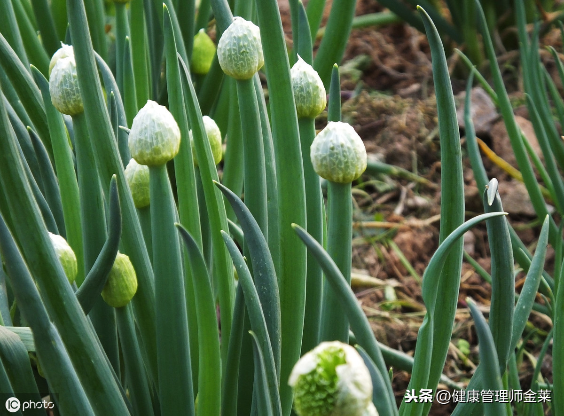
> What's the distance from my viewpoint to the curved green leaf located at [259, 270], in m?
0.554 m
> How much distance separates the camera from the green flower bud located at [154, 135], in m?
0.551 m
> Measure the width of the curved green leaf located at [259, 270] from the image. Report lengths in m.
0.013 m
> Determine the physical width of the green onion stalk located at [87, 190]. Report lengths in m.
0.014 m
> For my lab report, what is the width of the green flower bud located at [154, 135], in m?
0.031 m
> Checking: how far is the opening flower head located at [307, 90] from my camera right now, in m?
0.610 m
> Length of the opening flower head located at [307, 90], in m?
0.043 m
